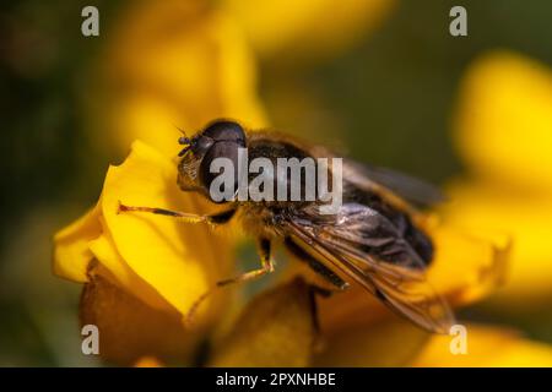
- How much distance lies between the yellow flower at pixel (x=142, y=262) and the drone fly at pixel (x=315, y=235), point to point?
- 0.9 centimeters
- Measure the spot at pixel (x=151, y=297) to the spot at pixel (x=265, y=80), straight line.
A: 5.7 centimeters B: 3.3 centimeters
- B: 3.3 centimeters
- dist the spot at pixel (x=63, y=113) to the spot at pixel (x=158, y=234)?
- 1.3 centimeters
